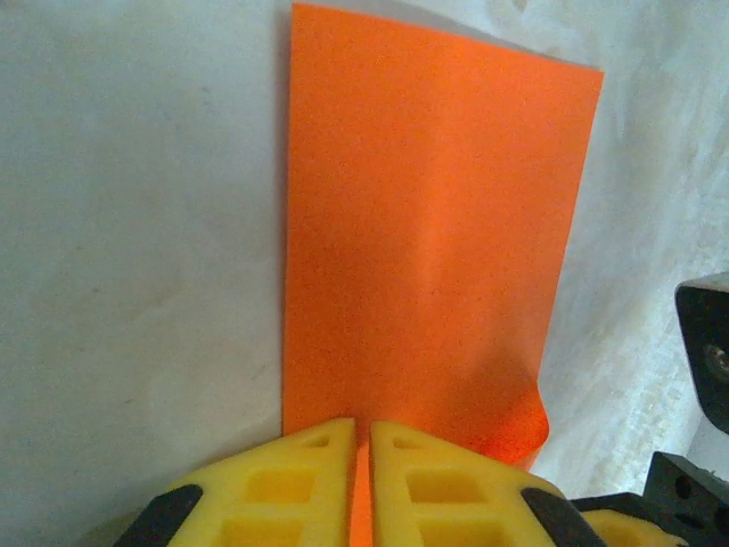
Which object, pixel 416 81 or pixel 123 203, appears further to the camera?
pixel 416 81

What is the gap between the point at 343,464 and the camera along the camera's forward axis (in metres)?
0.072

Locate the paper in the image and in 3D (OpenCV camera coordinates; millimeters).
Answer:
[433, 228], at (15, -10, 90)

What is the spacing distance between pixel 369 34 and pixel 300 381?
5.7 centimetres

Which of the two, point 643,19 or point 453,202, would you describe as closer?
point 453,202

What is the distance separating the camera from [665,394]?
0.317m

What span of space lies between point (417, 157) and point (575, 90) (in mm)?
57

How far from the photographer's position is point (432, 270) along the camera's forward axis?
0.307 ft

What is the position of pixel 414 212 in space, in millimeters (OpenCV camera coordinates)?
(11, -12, 85)

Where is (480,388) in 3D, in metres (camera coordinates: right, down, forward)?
(0.034, 0.031, 0.124)

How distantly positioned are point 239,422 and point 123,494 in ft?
0.062

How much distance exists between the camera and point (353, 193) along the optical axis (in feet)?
0.241

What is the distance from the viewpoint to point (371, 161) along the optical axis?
0.074 meters

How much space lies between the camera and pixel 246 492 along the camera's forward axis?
67 millimetres

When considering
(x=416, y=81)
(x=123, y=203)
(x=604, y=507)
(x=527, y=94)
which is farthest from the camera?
(x=604, y=507)

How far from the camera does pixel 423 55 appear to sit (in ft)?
0.244

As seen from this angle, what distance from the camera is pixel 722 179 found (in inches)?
9.34

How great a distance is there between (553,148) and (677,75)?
0.084 metres
